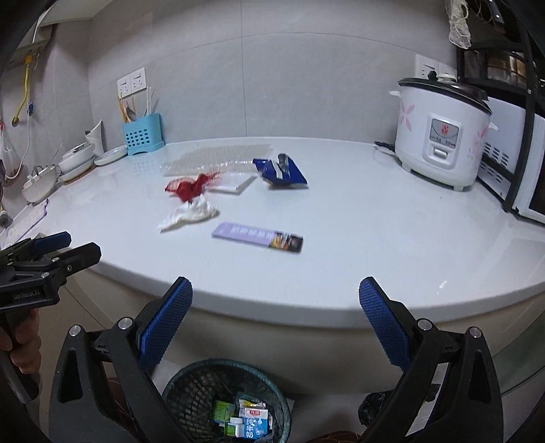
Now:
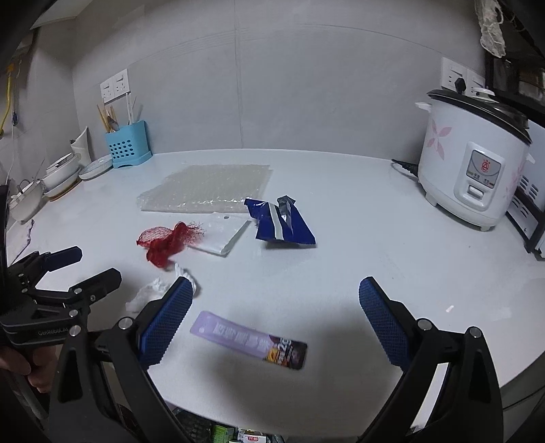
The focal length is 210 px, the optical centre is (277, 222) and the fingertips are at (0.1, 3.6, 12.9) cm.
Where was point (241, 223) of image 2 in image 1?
[250, 175]
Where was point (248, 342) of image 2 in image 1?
[258, 235]
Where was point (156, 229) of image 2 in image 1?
[182, 179]
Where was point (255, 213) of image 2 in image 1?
[261, 167]
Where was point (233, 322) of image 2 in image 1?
[246, 226]
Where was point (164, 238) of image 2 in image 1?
[189, 182]
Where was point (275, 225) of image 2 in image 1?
[277, 171]
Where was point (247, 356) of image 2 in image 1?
[257, 245]
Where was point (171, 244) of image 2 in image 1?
[195, 188]
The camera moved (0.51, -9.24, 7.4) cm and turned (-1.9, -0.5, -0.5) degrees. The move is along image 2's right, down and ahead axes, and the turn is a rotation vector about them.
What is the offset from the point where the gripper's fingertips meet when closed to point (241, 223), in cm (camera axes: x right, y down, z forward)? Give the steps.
In image 1: (250, 175)
Lens distortion: small
Without the rotation = (250, 175) rotated by (1.9, 0.5, 0.5) degrees = (252, 167)
Parallax in y = 167 − 223 = -56 px
Pixels from centre = 167 − 222 = -55 px
Depth = (focal length × move down − pixels from centre × move ahead) / parallax = (210 × (-9.24) − (-55) × 7.4) / (-56) = (-1940.4 − (-407)) / (-56) = -1533.4 / (-56) = 27.4 cm
Right of the camera = (x − centre x) × depth / focal length = (241 − 277) × 27.4 / 210 = -4.7 cm
Down from the camera = (y − centre y) × depth / focal length = (223 − 222) × 27.4 / 210 = 0.1 cm
From the fingertips = (right, down, depth) − fingertips = (-4.7, 0.1, 27.4) − (0.1, 3.6, 12.9) = (-4.8, -3.5, 14.5) cm
Between the fingers? no
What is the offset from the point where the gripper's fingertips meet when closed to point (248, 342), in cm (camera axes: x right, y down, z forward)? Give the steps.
In image 1: (258, 235)
Lens distortion: too large to triangulate
Depth by eye ≈ 15.3 cm
Right of the camera ≈ -2.4 cm
Down from the camera ≈ 10.0 cm
From the fingertips = (right, down, depth) − fingertips = (-2.4, 10.0, 15.3) − (0.1, 3.6, 12.9) = (-2.5, 6.4, 2.4) cm
Between the fingers? no
